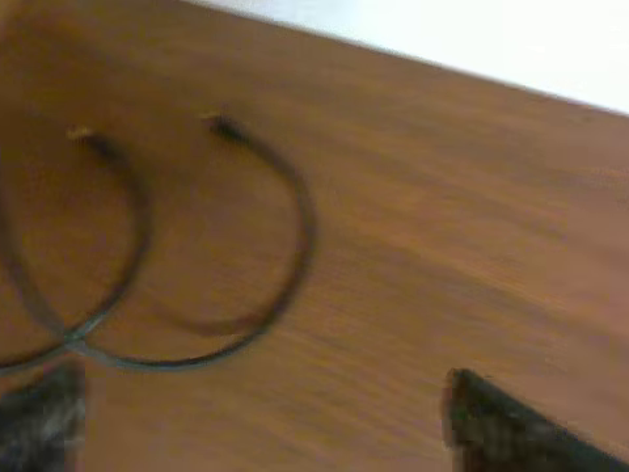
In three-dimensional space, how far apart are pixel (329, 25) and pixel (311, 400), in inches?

Just about 10.8 in.

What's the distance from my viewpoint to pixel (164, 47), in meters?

0.347 m.

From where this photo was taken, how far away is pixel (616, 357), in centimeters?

Its depth is about 24.8 cm.

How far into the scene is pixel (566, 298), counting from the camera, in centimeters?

Maybe 26.1 cm.

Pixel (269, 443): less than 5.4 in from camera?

Nope

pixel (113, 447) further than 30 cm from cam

Nope

